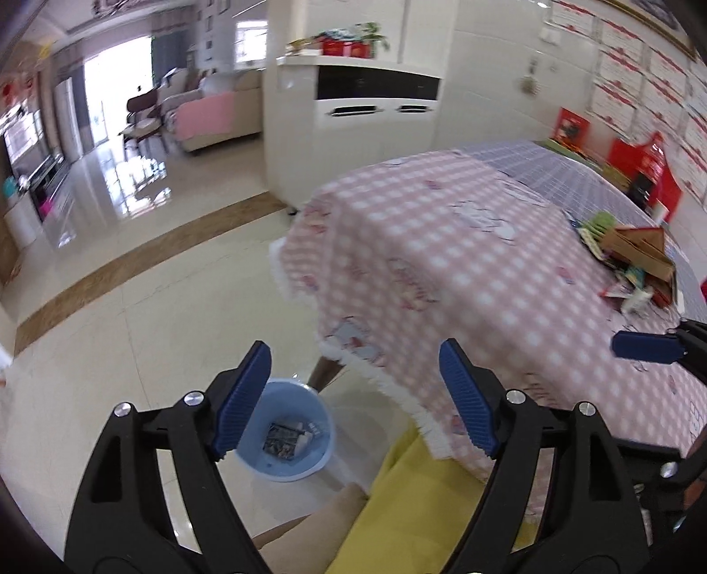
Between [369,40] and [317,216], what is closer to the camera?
[317,216]

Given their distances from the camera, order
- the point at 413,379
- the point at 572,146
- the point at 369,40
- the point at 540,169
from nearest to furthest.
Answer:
1. the point at 413,379
2. the point at 540,169
3. the point at 572,146
4. the point at 369,40

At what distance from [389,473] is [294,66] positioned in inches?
51.97

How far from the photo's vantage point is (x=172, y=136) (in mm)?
2189

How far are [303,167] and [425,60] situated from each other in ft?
3.479

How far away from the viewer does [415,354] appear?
0.903 ft

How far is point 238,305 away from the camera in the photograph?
1027mm

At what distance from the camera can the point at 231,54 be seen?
2.386 m

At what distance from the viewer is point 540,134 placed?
1.029m

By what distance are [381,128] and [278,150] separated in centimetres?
55.8

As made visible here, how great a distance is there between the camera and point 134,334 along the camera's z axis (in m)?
0.838

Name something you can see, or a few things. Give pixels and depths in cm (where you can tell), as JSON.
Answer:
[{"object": "glossy cream tiled floor", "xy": [146, 318], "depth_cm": 90.4}, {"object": "pink-checked clothed table", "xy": [464, 274], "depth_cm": 20.4}, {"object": "white cabinet", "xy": [376, 115], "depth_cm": 114.7}, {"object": "brown band", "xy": [133, 261]}]

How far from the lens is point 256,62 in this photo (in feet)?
7.580

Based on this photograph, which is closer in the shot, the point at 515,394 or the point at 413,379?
the point at 515,394

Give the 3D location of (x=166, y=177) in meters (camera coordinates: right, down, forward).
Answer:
(-1.643, -0.833, 1.855)

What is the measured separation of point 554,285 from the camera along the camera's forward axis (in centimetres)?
20.7

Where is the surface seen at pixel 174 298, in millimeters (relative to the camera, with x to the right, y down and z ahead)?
(-791, 112, 1004)

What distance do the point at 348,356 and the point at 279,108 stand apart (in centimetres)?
125.0
